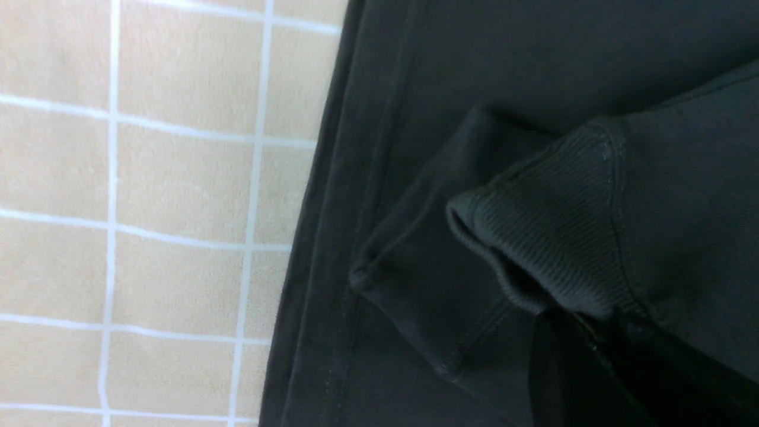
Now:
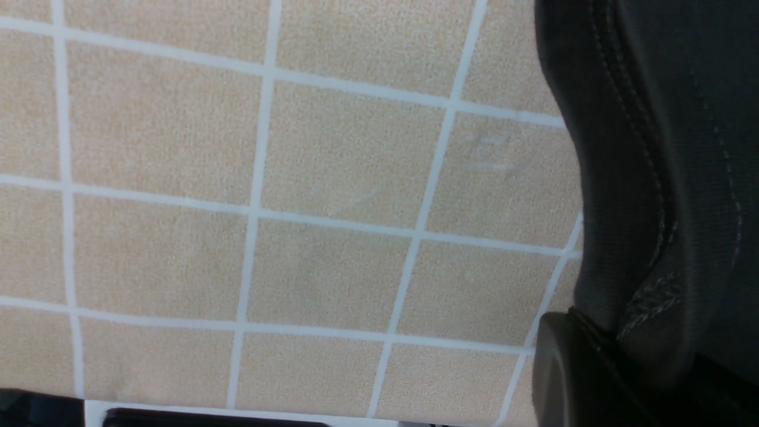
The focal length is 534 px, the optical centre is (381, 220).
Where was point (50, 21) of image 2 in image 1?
out of view
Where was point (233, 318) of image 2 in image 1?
out of view
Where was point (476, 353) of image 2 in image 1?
out of view
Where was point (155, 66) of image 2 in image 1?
out of view
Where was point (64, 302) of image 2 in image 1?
out of view
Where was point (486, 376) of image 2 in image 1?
out of view
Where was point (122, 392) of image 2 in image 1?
out of view
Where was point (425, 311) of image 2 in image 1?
out of view
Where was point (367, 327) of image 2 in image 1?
out of view
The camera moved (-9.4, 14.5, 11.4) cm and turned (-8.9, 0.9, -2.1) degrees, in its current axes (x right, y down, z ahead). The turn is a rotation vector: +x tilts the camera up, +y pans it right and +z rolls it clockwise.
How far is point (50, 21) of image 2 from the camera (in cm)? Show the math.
In image 1: out of view, so can't triangulate
Depth by eye ≈ 12.7 cm
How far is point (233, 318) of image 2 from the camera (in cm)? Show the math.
In image 1: out of view, so can't triangulate
Depth by eye ≈ 17.1 cm
